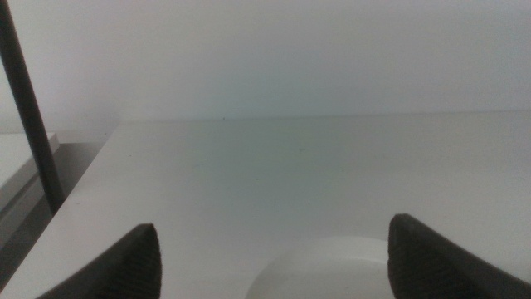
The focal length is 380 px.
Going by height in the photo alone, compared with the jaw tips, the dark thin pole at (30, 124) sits higher.
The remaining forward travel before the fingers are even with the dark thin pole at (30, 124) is 30.2 cm.
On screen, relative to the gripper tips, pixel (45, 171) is higher.
